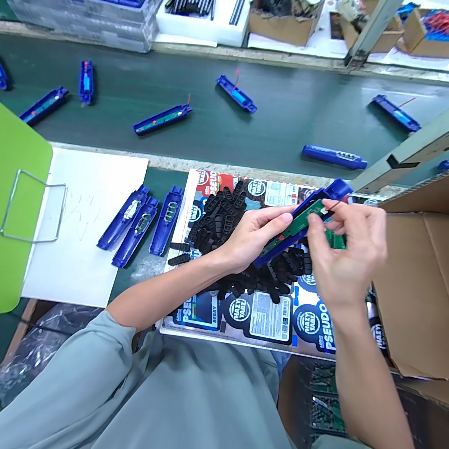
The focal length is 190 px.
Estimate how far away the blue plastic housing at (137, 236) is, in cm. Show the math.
Opposite edges: (155, 199), (116, 266)
Actual size ≈ 18.1 cm
Size in pixels = √((155 − 116)² + (266 − 199)²) = 78 px
Depth = focal length × actual size ÷ size in pixels = 190 × 18.1 ÷ 78 = 44.1 cm
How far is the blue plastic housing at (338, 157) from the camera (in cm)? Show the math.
Opposite edges: (302, 148), (367, 165)
Actual size ≈ 18.0 cm
Size in pixels = √((367 − 302)² + (165 − 148)²) = 67 px
Depth = focal length × actual size ÷ size in pixels = 190 × 18.0 ÷ 67 = 51.0 cm
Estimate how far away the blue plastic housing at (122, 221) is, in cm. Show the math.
Opposite edges: (145, 187), (102, 249)
Actual size ≈ 18.1 cm
Size in pixels = √((145 − 102)² + (249 − 187)²) = 75 px
Depth = focal length × actual size ÷ size in pixels = 190 × 18.1 ÷ 75 = 45.9 cm
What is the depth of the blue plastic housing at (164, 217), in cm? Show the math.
Opposite edges: (177, 187), (156, 255)
Actual size ≈ 17.0 cm
Size in pixels = √((177 − 156)² + (255 − 187)²) = 71 px
Depth = focal length × actual size ÷ size in pixels = 190 × 17.0 ÷ 71 = 45.5 cm
